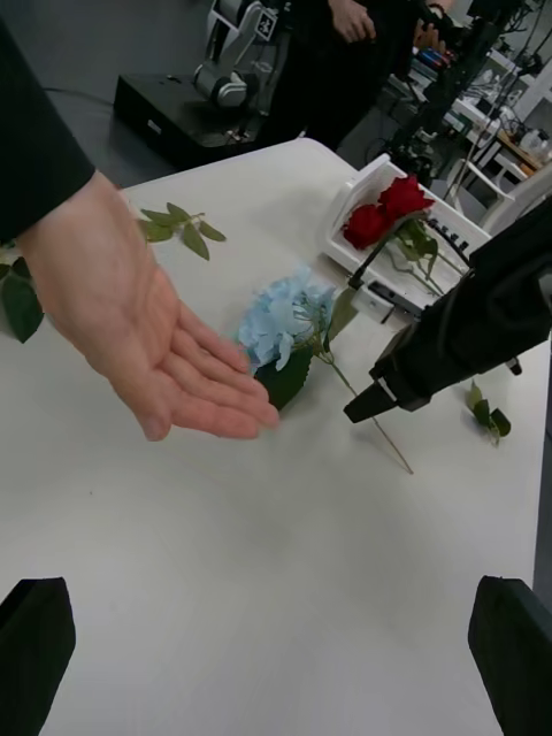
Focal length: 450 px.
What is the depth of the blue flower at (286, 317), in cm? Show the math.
Real span ≈ 7.4 cm
Edge pixels: (265, 289), (304, 342)
Span in the image = √((304 - 265)² + (342 - 289)²) = 66 px
Distance = focal length × real span / span in the image = 450 × 7.4 / 66 = 50.5 cm
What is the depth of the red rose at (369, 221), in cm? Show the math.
Real span ≈ 7.9 cm
Edge pixels: (350, 241), (382, 209)
Span in the image = √((382 - 350)² + (241 - 209)²) = 45 px
Distance = focal length × real span / span in the image = 450 × 7.9 / 45 = 79.0 cm
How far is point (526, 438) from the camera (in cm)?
69.4
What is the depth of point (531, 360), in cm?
86.5
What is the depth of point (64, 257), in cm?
20.5
